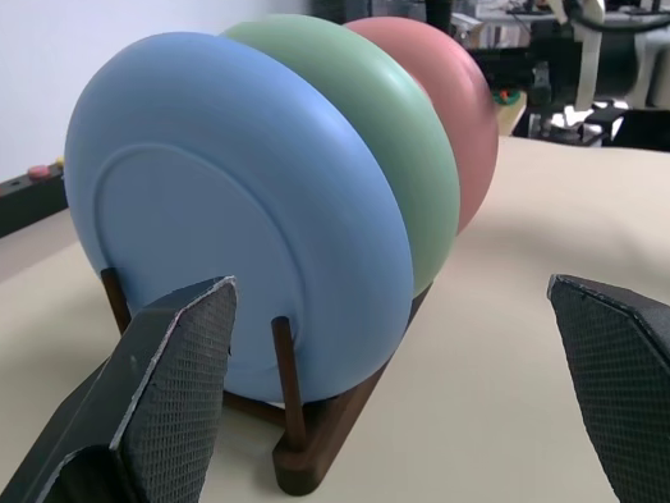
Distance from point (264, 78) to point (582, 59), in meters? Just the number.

0.258

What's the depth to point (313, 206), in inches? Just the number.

6.9

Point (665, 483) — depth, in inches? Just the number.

2.6

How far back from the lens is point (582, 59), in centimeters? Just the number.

33.4

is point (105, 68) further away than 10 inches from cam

No.

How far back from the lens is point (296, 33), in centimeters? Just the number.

22.6

